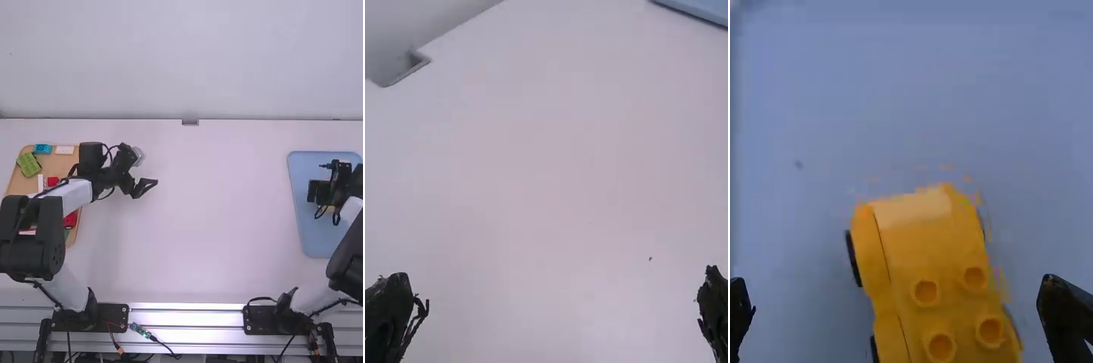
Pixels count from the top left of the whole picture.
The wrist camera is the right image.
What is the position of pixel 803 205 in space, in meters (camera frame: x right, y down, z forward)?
(-0.062, 0.014, 0.167)

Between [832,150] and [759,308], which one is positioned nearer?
[759,308]

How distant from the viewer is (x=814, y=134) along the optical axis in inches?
7.06

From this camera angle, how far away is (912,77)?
0.654ft

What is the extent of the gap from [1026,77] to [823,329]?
0.20 metres

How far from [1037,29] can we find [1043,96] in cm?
5.6

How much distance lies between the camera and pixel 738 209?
0.527 feet

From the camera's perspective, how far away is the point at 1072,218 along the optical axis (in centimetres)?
18.6

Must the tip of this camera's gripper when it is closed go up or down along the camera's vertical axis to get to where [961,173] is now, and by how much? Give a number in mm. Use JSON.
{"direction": "up", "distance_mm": 41}

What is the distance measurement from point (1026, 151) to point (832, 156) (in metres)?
0.12

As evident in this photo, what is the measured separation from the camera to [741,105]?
6.97 inches

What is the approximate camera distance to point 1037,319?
166 millimetres

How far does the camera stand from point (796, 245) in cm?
16.0

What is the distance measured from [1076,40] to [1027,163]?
109mm

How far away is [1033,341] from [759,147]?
191 mm

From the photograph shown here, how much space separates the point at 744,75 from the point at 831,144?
0.07 metres

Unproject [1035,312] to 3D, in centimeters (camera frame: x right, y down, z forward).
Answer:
(6.9, 7.3, 16.7)

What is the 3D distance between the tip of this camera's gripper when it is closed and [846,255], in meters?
0.07

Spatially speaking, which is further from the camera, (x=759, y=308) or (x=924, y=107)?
(x=924, y=107)

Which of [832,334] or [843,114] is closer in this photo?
[832,334]

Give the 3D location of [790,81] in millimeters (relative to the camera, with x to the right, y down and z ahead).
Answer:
(-79, -64, 187)

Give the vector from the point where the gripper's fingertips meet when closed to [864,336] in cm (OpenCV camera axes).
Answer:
(-1.9, 4.5, 5.8)

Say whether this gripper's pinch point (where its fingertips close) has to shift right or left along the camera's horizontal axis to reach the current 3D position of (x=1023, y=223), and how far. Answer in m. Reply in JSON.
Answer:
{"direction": "right", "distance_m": 0.072}

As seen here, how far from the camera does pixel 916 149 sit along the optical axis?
18.5 centimetres

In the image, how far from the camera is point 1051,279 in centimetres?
9.0
